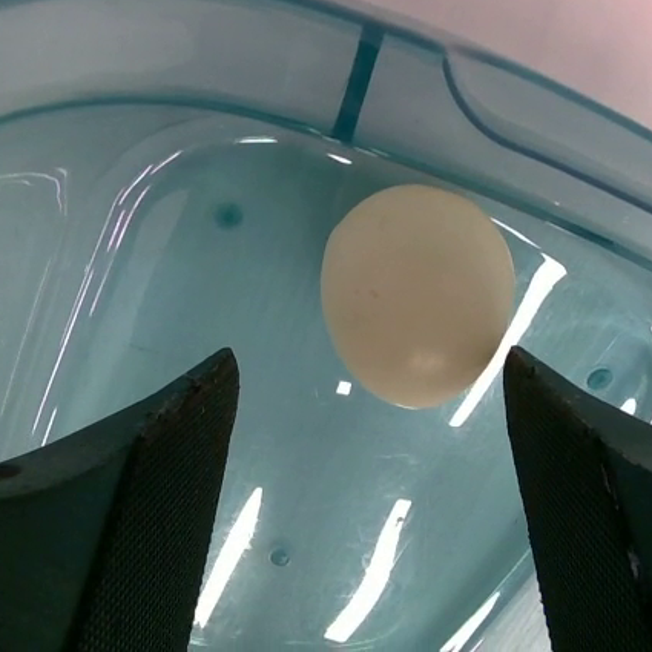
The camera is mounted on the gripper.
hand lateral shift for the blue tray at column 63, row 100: left: 3.2 inches
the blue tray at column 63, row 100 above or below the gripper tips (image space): above
